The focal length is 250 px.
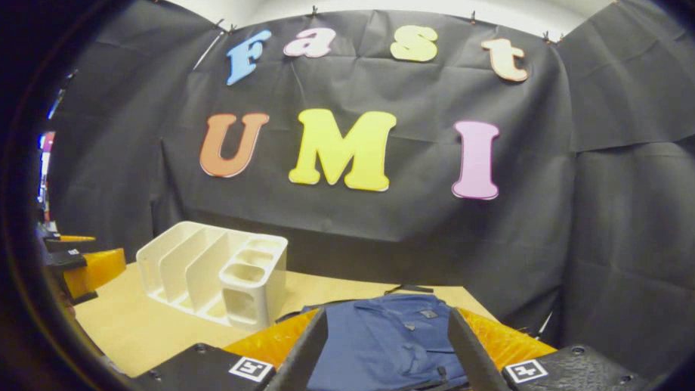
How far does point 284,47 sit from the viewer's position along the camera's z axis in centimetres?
96.8

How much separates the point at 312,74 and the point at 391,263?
35.34 inches

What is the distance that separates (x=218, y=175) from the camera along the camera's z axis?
3.042 ft

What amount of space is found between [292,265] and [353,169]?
1.483ft

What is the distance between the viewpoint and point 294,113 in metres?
0.914

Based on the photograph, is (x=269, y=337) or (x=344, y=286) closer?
(x=269, y=337)

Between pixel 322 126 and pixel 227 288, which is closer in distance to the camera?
pixel 227 288

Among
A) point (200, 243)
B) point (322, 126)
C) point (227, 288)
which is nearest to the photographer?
point (227, 288)

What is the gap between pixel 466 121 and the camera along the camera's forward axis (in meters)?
0.779

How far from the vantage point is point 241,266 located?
490 millimetres

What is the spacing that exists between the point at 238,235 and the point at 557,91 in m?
1.316

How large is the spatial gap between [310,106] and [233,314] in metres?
0.827

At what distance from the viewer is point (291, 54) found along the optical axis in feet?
3.144

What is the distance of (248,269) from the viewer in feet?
1.623

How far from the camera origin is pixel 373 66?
884 mm

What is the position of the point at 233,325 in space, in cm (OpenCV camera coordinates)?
(-26.5, 30.6, 42.8)

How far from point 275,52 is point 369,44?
0.446 m

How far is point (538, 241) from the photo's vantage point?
0.677m

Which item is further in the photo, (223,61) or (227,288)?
(223,61)

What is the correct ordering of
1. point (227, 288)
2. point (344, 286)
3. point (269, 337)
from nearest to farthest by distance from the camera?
point (269, 337)
point (227, 288)
point (344, 286)

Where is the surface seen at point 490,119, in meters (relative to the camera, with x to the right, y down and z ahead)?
(0.502, -0.334, 0.756)

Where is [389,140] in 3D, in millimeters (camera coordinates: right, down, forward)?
(140, -221, 835)

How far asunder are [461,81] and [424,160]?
421 millimetres
